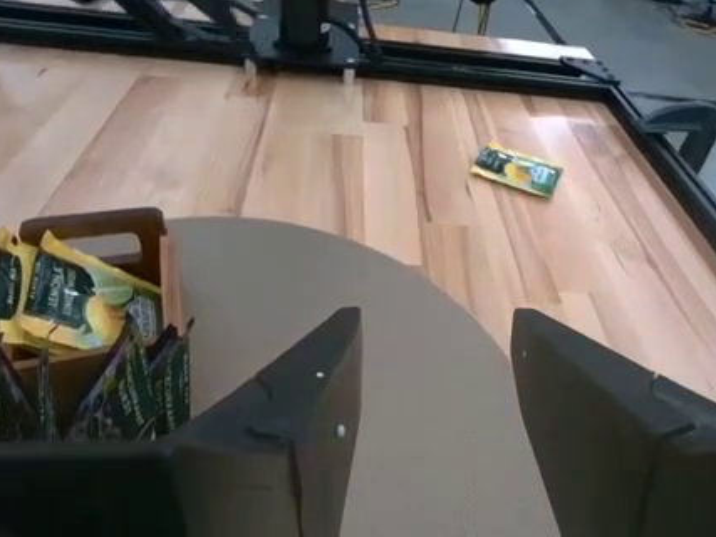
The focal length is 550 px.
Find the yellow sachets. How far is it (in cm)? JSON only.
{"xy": [61, 296], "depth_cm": 25.8}
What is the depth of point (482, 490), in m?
0.268
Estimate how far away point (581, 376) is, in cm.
7.7
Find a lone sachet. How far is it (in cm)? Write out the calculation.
Pixel: (517, 172)
Endpoints: (478, 156), (557, 184)
Apparent size = sqrt((557 - 478)^2 + (184 - 156)^2) = 84 px
Physical size ≈ 7.7 cm
Depth = focal length * physical size / apparent size = 550 * 7.7 / 84 = 50.4 cm
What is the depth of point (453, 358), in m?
0.329
